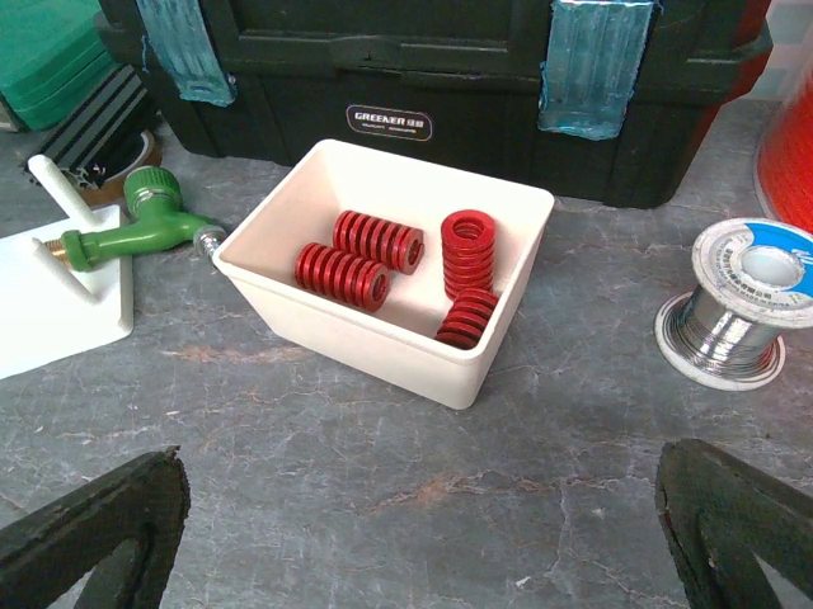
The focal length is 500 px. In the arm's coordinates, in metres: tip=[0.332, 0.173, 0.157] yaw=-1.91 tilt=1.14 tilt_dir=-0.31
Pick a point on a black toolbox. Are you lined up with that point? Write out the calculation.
Black toolbox: pixel (422, 79)
Going straight down, the gripper lands at: (433, 592)
Offset right in the image ≈ 0.004 m
Offset up in the image ≈ 0.247 m
Image right, in the arm's axes = (cos(yaw), sin(yaw)) = (cos(-1.91), sin(-1.91)) = (-0.333, -0.943)
Image up, in the arm's axes = (-sin(yaw), cos(yaw)) = (0.943, -0.333)
Move = offset right × image right + offset up × image up = 0.004 × (-0.333, -0.943) + 0.247 × (0.943, -0.333) = (0.232, -0.086) m
New position = tip + move = (0.332, 0.173) + (0.232, -0.086) = (0.564, 0.087) m
Distance to move = √(0.232² + (-0.086)²) = 0.247 m
Lined up (within 0.02 m)? 0.247 ≥ 0.02, so no
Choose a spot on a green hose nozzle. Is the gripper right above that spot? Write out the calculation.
Green hose nozzle: pixel (161, 227)
Going straight down, the gripper lands at: (433, 592)
Offset right in the image ≈ -0.178 m
Offset up in the image ≈ 0.213 m
Image right, in the arm's axes = (cos(yaw), sin(yaw)) = (cos(-1.91), sin(-1.91)) = (-0.333, -0.943)
Image up, in the arm's axes = (-sin(yaw), cos(yaw)) = (0.943, -0.333)
Move = offset right × image right + offset up × image up = -0.178 × (-0.333, -0.943) + 0.213 × (0.943, -0.333) = (0.260, 0.097) m
New position = tip + move = (0.332, 0.173) + (0.260, 0.097) = (0.592, 0.270) m
Distance to move = √(0.260² + 0.097²) = 0.278 m
Lined up (within 0.02 m)? 0.278 ≥ 0.02, so no
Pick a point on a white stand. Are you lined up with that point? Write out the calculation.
White stand: pixel (60, 311)
Going straight down, the gripper lands at: (433, 592)
Offset right in the image ≈ -0.232 m
Offset up in the image ≈ 0.153 m
Image right, in the arm's axes = (cos(yaw), sin(yaw)) = (cos(-1.91), sin(-1.91)) = (-0.333, -0.943)
Image up, in the arm's axes = (-sin(yaw), cos(yaw)) = (0.943, -0.333)
Move = offset right × image right + offset up × image up = -0.232 × (-0.333, -0.943) + 0.153 × (0.943, -0.333) = (0.222, 0.168) m
New position = tip + move = (0.332, 0.173) + (0.222, 0.168) = (0.554, 0.341) m
Distance to move = √(0.222² + 0.168²) = 0.278 m
Lined up (within 0.02 m)? 0.278 ≥ 0.02, so no
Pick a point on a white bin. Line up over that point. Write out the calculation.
White bin: pixel (390, 345)
Going straight down, the gripper lands at: (433, 592)
Offset right in the image ≈ -0.015 m
Offset up in the image ≈ 0.090 m
Image right, in the arm's axes = (cos(yaw), sin(yaw)) = (cos(-1.91), sin(-1.91)) = (-0.333, -0.943)
Image up, in the arm's axes = (-sin(yaw), cos(yaw)) = (0.943, -0.333)
Move = offset right × image right + offset up × image up = -0.015 × (-0.333, -0.943) + 0.090 × (0.943, -0.333) = (0.090, -0.016) m
New position = tip + move = (0.332, 0.173) + (0.090, -0.016) = (0.422, 0.157) m
Distance to move = √(0.090² + (-0.016)²) = 0.091 m
Lined up before moving (within 0.02 m)? 0.091 ≥ 0.02, so no
